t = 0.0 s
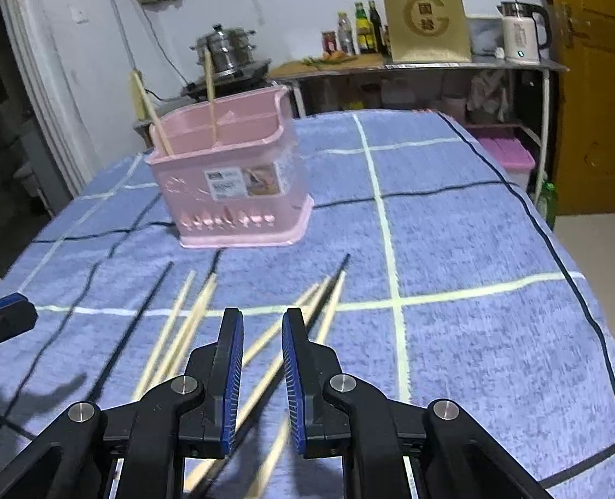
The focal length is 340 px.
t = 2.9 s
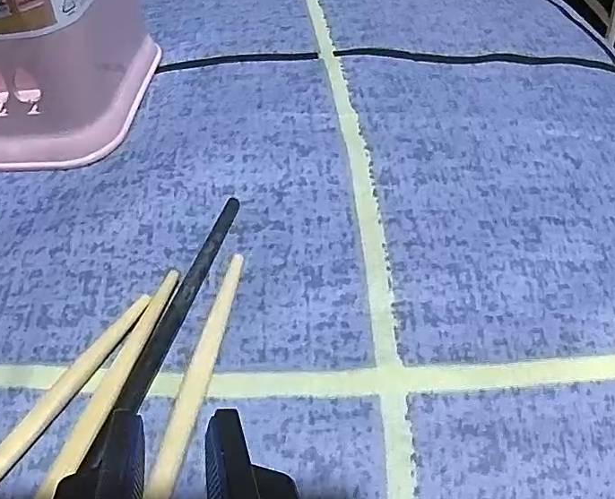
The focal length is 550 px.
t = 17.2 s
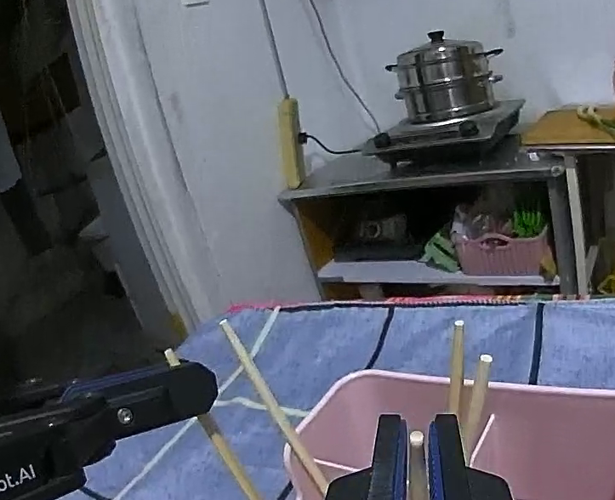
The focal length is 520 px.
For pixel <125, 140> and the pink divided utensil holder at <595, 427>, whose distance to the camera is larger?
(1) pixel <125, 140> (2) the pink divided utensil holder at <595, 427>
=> 1
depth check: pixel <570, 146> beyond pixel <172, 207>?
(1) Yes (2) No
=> 2
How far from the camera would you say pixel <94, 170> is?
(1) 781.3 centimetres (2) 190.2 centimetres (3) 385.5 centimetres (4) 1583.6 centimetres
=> 2
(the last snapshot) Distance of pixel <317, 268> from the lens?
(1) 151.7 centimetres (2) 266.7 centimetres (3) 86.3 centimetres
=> 1
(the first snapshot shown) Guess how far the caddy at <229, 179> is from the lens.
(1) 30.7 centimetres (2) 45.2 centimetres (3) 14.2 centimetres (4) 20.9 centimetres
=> 1
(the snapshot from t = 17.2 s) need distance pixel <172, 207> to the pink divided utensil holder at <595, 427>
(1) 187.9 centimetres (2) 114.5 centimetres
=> 2
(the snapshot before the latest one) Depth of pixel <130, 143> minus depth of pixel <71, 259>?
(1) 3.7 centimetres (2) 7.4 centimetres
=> 1
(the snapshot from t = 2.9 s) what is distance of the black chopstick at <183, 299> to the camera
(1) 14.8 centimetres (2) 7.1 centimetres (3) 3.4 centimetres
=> 1
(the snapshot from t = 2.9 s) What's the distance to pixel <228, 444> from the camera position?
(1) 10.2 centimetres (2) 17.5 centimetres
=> 1
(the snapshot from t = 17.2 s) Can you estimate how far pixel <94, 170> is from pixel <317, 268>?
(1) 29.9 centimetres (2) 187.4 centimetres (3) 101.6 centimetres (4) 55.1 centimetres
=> 3
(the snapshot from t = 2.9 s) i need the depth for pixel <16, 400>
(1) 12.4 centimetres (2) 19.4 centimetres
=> 1
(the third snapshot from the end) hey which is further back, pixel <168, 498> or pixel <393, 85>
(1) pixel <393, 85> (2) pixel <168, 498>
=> 1
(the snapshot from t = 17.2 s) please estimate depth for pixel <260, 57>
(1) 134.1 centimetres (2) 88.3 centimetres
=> 1
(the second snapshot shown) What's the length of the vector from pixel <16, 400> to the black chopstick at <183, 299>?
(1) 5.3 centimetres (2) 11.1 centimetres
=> 1
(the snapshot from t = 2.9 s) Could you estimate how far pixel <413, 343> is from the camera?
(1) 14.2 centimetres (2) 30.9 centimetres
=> 1
